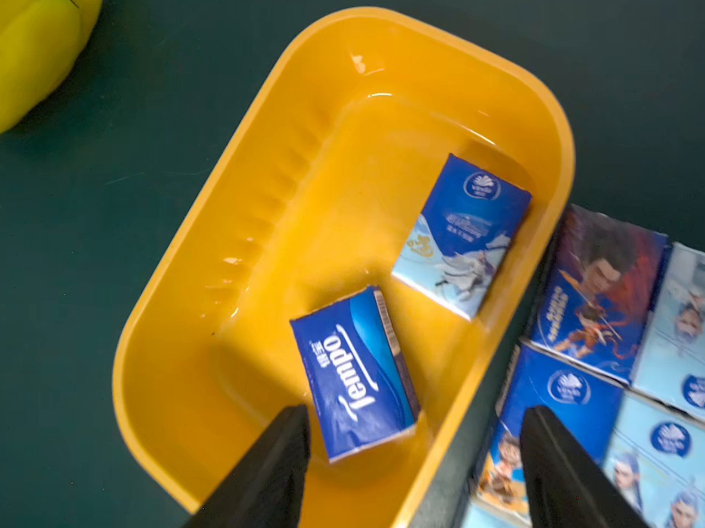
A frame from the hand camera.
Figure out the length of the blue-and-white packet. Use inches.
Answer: 3.0 in
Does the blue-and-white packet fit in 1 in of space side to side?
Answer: No
